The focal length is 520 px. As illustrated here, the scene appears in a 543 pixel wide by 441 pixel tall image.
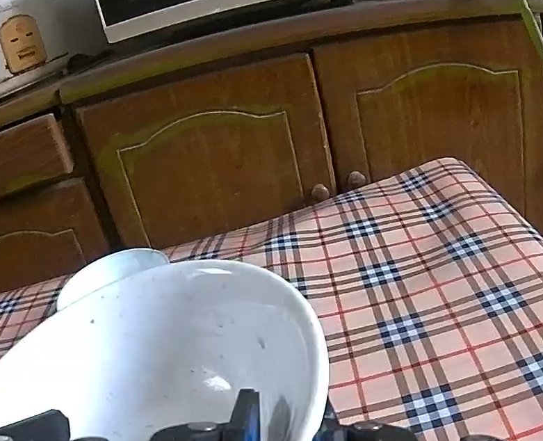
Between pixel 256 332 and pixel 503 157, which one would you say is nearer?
pixel 256 332

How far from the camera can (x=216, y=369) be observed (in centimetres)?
18.3

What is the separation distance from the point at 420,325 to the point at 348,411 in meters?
0.118

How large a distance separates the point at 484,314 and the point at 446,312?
0.038 meters

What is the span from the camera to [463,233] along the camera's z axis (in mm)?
571

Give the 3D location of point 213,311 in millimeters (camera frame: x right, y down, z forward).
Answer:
(-21, 32, 183)

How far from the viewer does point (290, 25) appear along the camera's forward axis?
719mm

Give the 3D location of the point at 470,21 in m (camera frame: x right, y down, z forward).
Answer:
(0.297, -0.309, 0.706)

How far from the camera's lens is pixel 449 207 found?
0.633 metres

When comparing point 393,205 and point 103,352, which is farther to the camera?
point 393,205

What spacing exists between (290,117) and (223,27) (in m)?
0.201

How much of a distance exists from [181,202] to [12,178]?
0.293 metres

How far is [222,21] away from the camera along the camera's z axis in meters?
0.817

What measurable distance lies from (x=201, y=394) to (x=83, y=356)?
51 mm

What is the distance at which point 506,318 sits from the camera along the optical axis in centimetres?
43.4

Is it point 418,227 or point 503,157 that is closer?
point 418,227

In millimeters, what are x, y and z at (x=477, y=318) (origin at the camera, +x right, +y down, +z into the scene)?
(191, 87, 449)

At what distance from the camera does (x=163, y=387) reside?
0.189m

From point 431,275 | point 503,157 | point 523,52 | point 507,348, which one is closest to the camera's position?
point 507,348

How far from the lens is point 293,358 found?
0.474 ft

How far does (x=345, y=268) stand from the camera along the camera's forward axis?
1.900ft

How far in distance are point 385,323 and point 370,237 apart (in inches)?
6.42

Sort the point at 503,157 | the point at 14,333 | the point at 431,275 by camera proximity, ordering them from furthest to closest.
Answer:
1. the point at 503,157
2. the point at 14,333
3. the point at 431,275
